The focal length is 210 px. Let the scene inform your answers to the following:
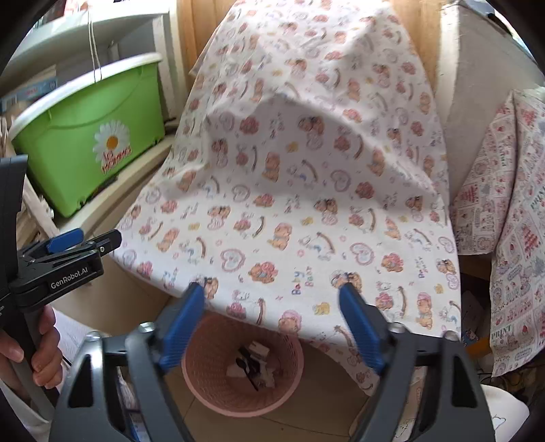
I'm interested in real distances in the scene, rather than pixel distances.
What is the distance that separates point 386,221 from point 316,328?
18.8 centimetres

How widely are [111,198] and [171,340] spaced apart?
0.448 meters

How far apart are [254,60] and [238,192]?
0.789 feet

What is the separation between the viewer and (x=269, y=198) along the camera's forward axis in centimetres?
33.5

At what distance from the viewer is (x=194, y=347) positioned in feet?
1.228

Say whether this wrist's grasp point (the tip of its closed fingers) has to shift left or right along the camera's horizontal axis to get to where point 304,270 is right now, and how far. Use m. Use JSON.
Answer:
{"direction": "right", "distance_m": 0.036}

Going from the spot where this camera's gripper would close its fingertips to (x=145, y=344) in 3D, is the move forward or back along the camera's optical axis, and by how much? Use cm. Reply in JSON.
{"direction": "back", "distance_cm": 7.3}

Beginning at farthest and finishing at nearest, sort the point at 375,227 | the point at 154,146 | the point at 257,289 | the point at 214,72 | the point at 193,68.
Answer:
the point at 154,146 → the point at 193,68 → the point at 214,72 → the point at 375,227 → the point at 257,289

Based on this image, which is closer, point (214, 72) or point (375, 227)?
point (375, 227)

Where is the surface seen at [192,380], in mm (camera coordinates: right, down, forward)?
(-157, 301, 311)

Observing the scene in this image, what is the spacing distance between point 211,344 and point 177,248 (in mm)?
299

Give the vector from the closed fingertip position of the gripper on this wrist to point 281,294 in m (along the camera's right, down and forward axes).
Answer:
(0.009, 0.035, 0.092)

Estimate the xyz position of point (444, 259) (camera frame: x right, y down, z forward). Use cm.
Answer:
(25.4, 4.6, 23.0)

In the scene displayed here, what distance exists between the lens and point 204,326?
1.311 feet

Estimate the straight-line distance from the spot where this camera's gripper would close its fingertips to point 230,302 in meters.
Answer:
0.107

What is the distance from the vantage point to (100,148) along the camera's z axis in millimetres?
329

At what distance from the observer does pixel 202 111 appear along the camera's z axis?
0.374 meters

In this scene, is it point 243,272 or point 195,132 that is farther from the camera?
point 195,132

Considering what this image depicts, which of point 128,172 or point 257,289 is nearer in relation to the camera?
point 257,289

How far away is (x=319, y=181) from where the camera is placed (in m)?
0.313

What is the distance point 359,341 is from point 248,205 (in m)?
0.277

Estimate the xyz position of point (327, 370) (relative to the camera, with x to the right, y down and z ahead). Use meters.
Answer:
(0.155, 0.393, 0.472)

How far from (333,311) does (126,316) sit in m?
0.562

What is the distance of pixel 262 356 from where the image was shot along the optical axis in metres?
0.484

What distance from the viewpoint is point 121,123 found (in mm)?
357

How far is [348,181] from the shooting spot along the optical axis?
308 mm

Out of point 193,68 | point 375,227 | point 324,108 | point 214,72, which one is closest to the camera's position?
point 324,108
